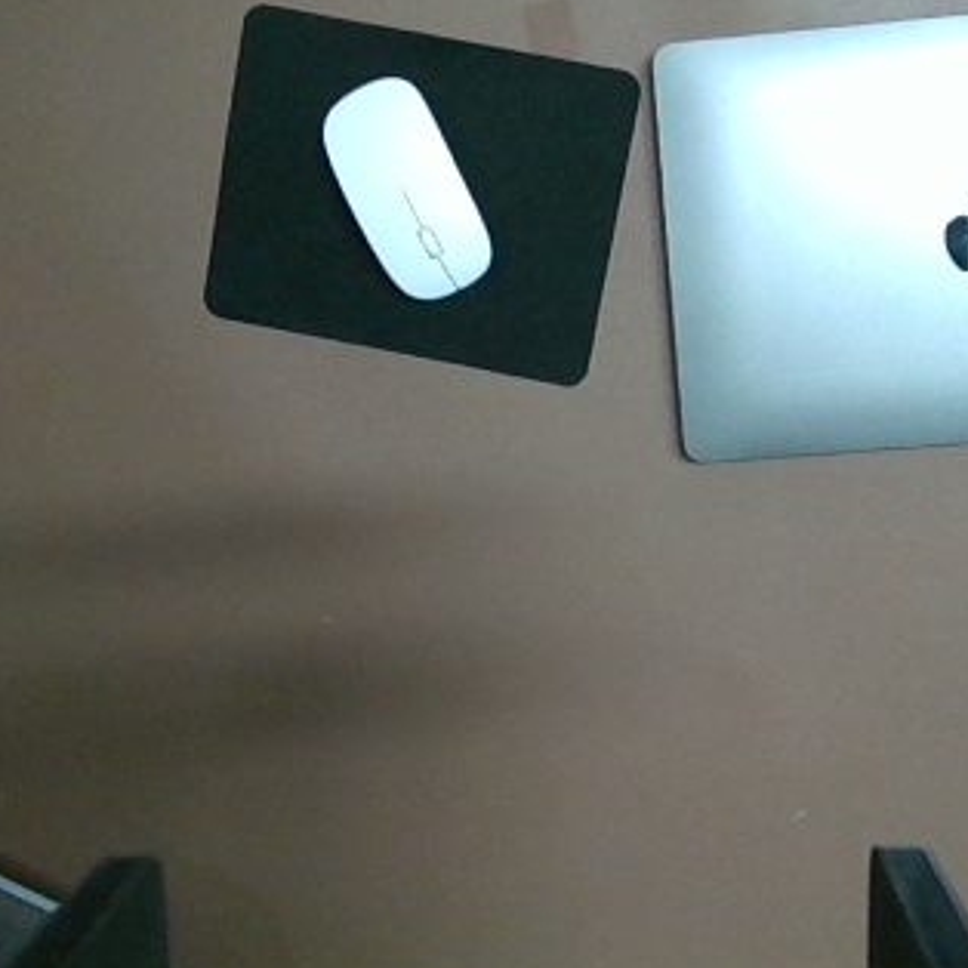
### Of the silver-grey laptop near (954, 229) and the white mouse near (393, 164), which is smaller once you account for perspective?
[A] the white mouse
[B] the silver-grey laptop
A

### Which way along the image's horizontal axis does the white mouse near (393, 164) need to go to meet the silver-grey laptop near (954, 229)? Select left or right.
[A] right
[B] left
A

